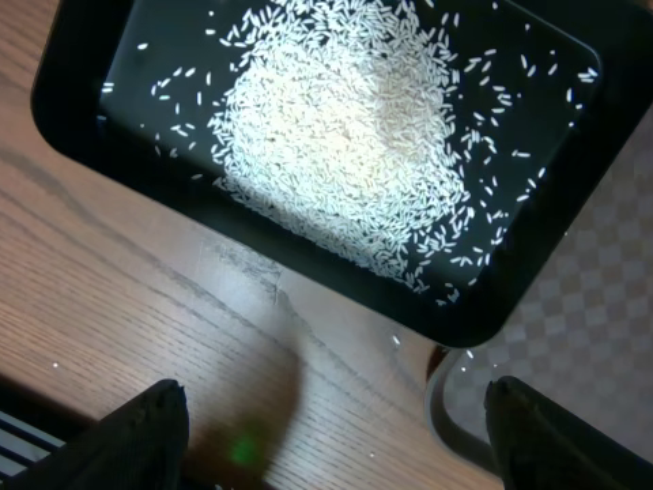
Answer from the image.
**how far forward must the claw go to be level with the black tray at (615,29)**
approx. 0.170 m

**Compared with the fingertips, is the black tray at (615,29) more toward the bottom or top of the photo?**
top

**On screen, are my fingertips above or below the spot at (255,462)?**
above

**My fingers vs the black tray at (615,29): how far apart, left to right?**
right: 0.140 m

